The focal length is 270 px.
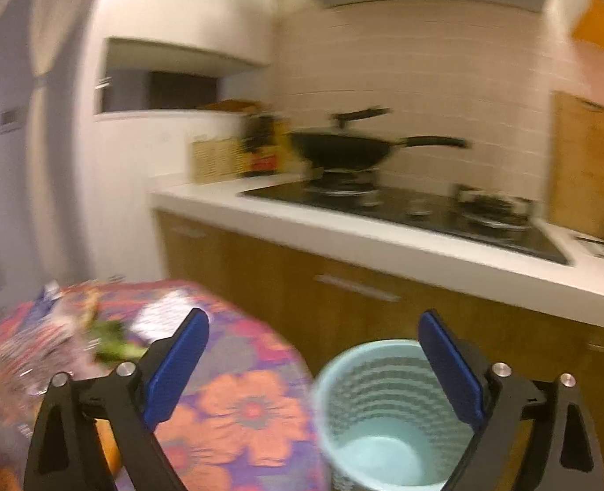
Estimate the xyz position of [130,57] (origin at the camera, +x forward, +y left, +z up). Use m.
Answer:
(0.654, 0.633, 0.670)

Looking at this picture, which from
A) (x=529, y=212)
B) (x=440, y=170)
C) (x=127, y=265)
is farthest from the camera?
(x=440, y=170)

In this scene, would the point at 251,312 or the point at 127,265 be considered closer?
the point at 251,312

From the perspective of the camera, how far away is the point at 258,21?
883mm

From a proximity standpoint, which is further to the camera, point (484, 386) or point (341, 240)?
point (341, 240)

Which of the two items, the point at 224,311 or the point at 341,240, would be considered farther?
the point at 341,240

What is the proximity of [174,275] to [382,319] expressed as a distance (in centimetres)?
69.7

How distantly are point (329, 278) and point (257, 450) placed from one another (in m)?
0.320

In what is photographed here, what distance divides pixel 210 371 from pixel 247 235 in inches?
13.13

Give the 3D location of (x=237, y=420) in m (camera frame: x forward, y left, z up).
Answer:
(0.216, 0.064, -0.167)

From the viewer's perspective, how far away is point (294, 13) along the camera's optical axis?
89.9 cm

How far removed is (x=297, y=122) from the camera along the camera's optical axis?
1066mm

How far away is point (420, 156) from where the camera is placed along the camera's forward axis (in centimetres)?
83.7

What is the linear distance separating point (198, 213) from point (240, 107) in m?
0.625

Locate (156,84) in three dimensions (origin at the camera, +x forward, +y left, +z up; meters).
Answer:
(0.933, 0.670, 0.717)

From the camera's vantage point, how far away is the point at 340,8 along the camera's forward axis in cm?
79.0

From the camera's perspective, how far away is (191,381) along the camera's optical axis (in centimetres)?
25.6

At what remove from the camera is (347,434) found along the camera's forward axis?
1.428 feet

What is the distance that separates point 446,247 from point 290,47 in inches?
43.64

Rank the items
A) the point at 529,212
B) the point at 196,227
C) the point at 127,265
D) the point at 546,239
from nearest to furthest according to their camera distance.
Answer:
the point at 546,239, the point at 529,212, the point at 196,227, the point at 127,265

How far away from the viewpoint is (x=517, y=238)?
380 millimetres

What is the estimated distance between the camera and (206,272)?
0.710m

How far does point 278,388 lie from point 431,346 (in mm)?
212
